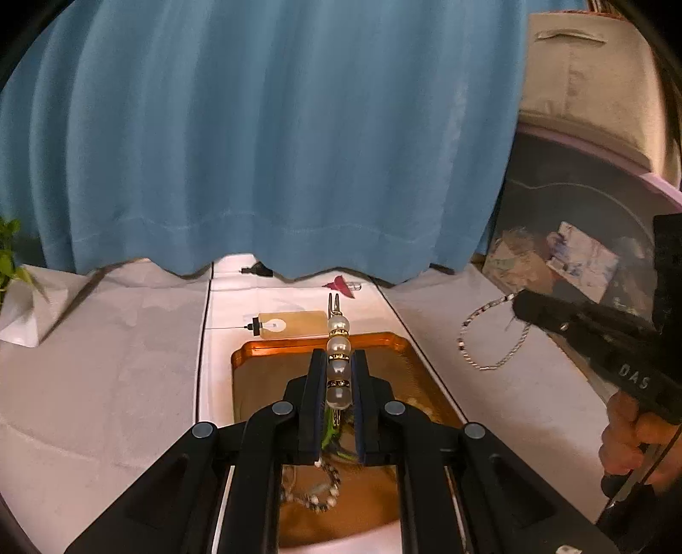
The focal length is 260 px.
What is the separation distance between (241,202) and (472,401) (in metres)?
0.49

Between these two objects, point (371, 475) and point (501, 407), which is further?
point (501, 407)

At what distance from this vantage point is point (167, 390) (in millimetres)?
250

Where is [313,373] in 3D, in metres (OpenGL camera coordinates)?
(-0.010, -0.033, -0.100)

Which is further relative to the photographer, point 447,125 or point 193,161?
point 447,125

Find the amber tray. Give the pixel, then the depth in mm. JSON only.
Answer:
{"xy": [299, 343], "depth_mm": 350}

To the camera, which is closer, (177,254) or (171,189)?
(171,189)

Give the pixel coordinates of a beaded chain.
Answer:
[490, 337]

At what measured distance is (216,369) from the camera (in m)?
0.30

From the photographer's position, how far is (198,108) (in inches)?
11.07

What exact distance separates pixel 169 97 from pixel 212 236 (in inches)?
10.38

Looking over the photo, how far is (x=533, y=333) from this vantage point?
45.5 centimetres

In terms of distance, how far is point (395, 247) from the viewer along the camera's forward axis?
457mm

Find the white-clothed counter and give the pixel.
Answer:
(107, 362)

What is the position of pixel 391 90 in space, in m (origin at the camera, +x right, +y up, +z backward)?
(0.083, 0.317, -0.324)

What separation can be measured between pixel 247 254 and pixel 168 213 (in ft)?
0.62

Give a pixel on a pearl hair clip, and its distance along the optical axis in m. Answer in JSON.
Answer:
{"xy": [339, 356], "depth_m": 0.124}

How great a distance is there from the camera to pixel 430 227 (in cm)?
46.4

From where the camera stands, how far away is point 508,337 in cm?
43.8

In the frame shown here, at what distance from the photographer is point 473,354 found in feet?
1.28

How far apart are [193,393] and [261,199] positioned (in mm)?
324
